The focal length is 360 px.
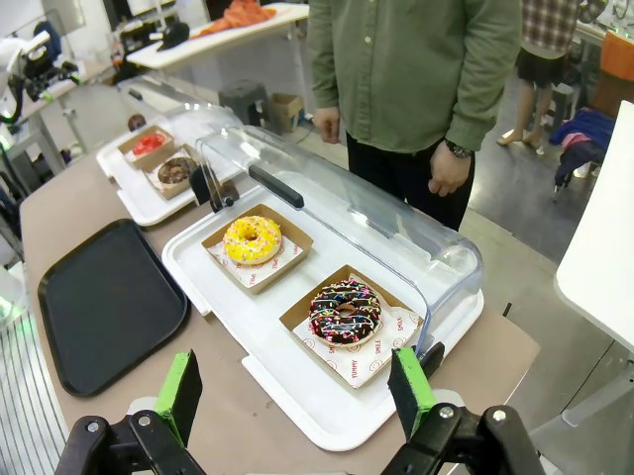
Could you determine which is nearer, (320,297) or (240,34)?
(320,297)

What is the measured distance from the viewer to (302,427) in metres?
0.37

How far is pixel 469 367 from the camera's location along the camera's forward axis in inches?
16.54

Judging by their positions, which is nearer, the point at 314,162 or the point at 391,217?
the point at 391,217

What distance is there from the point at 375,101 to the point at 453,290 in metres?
0.53

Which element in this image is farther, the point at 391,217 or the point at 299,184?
the point at 299,184

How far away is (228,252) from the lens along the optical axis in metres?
0.56

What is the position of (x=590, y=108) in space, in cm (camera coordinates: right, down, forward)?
(166.4, -83.1, 161.9)

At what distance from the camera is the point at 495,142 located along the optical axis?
7.467 feet

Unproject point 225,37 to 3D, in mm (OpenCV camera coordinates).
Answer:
(-478, -1075, 1604)

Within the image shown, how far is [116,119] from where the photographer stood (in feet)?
10.03

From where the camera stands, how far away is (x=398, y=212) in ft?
1.28

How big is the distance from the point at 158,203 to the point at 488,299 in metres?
1.33

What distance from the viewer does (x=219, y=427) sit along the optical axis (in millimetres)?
401

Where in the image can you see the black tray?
(104,302)

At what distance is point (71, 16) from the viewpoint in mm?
2947

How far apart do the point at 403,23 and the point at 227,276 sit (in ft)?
1.78

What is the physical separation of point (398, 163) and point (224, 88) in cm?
206.0
